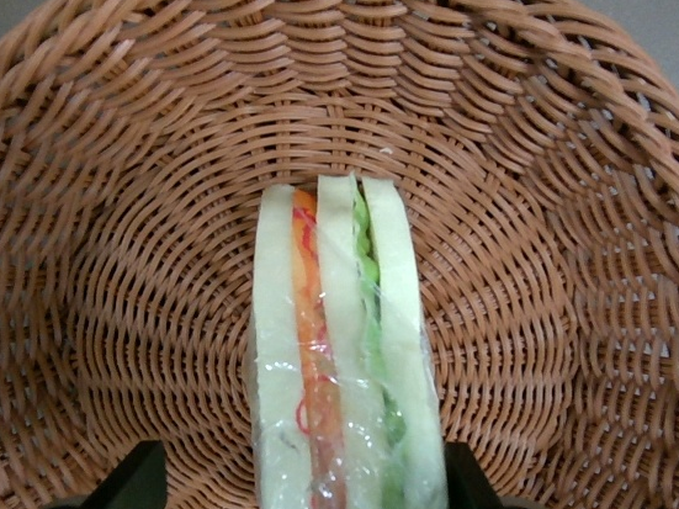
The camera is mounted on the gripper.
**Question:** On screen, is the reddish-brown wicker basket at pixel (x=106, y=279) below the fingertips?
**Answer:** No.

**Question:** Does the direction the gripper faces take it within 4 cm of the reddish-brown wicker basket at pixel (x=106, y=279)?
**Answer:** no

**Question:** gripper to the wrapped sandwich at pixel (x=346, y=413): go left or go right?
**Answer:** Hmm, right.

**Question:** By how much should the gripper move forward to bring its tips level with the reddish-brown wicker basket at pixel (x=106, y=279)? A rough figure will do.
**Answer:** 4 cm or so.

